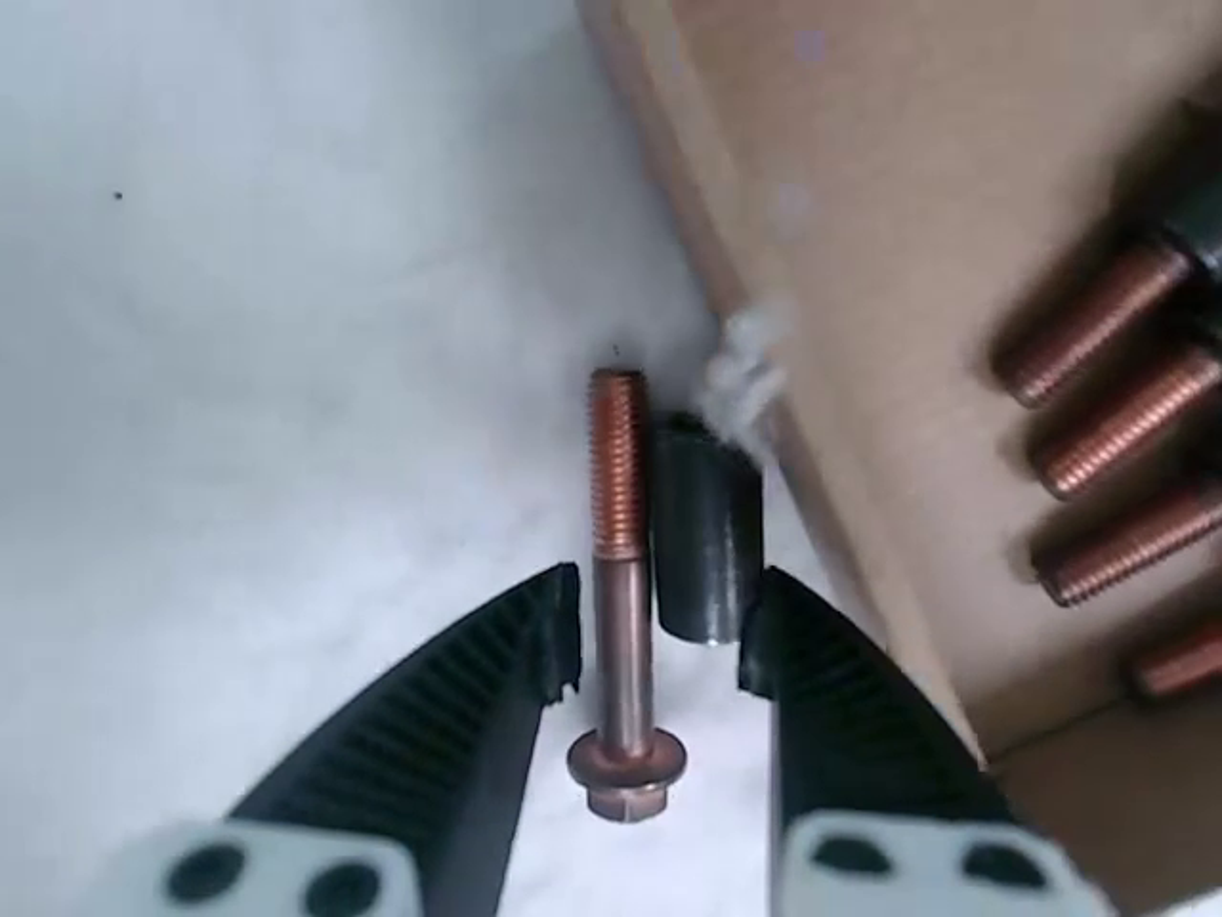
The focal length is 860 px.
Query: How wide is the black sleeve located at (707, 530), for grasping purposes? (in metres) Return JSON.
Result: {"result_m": 0.017}
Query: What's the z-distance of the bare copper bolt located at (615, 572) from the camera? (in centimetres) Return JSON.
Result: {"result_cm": 13.5}
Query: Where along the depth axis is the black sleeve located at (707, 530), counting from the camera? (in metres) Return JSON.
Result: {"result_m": 0.126}
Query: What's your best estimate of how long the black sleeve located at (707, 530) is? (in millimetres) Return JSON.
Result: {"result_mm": 32}
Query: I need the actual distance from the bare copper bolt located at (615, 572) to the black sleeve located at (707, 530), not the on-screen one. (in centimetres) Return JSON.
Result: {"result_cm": 1.8}
